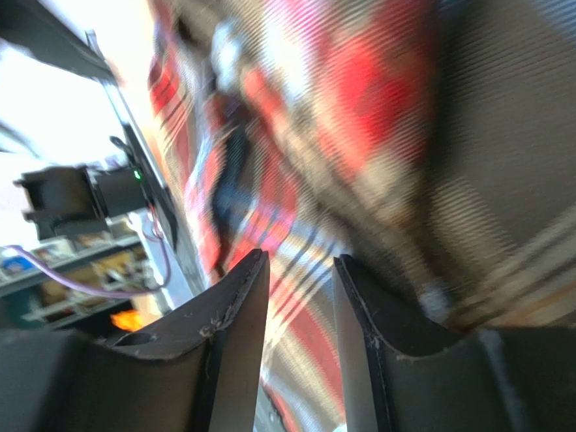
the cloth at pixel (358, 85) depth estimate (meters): 0.102
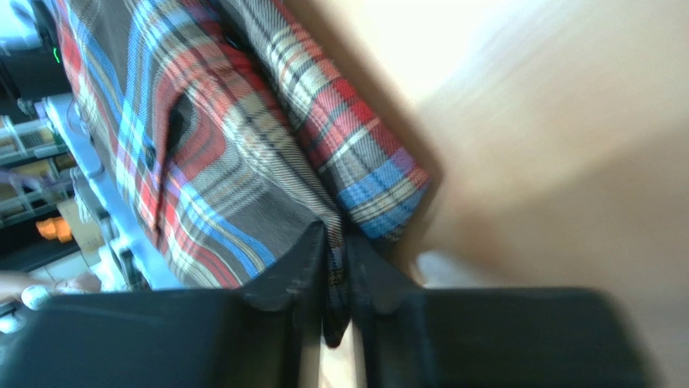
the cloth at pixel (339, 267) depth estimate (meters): 0.128
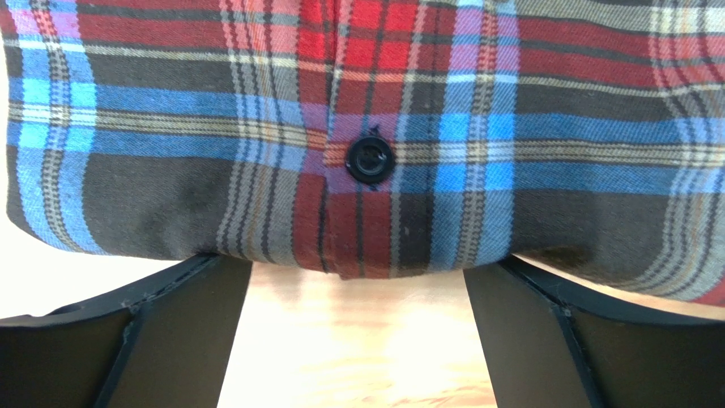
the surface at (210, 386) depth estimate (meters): 0.111
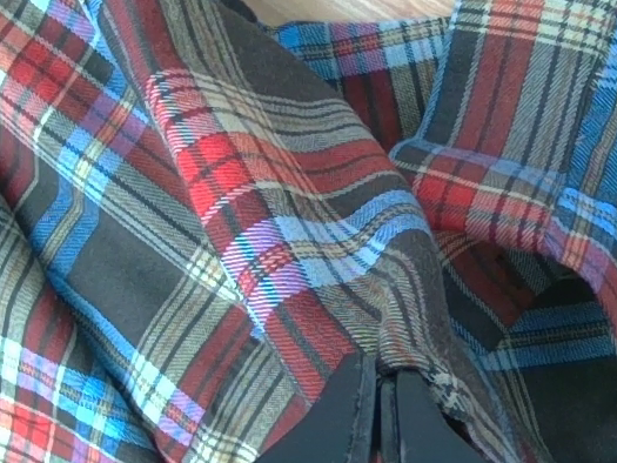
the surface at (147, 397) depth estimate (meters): 0.310
